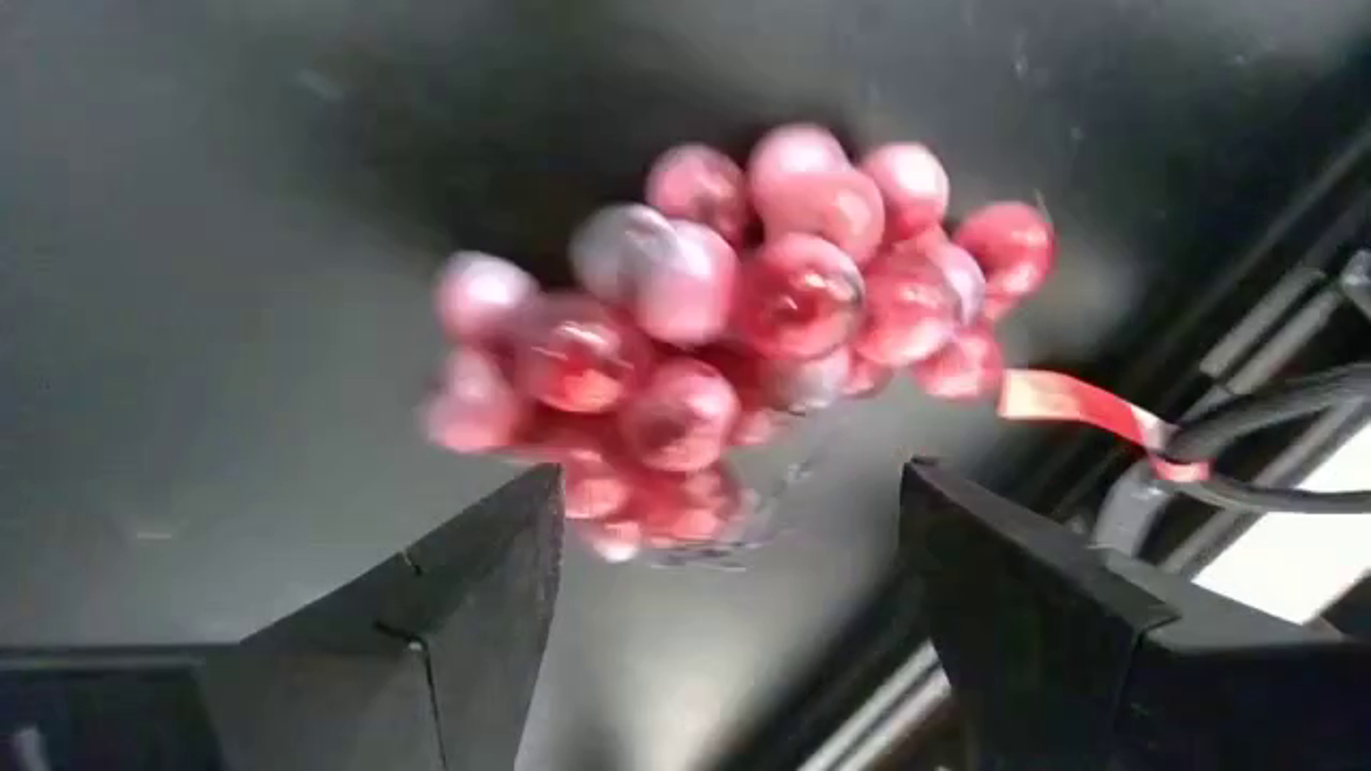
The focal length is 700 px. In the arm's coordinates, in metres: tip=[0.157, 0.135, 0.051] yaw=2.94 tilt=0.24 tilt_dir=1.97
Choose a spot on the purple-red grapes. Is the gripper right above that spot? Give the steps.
Purple-red grapes: pixel (729, 322)
Going straight down, the gripper lands at: (729, 439)
Error right in the image ≈ 0.001 m
Error up in the image ≈ 0.020 m
Image right, in the arm's axes = (cos(yaw), sin(yaw)) = (cos(2.94), sin(2.94)) = (-0.980, 0.200)
Image up, in the arm's axes = (-sin(yaw), cos(yaw)) = (-0.200, -0.980)
Move = error right · image right + error up · image up = 0.001 · (-0.980, 0.200) + 0.020 · (-0.200, -0.980) = (-0.005, -0.019) m
New position = tip + move = (0.157, 0.135) + (-0.005, -0.019) = (0.152, 0.116) m
Distance to move = √((-0.005)² + (-0.019)²) = 0.01965 m
Lined up (within 0.02 m)? 0.01965 < 0.02, so yes
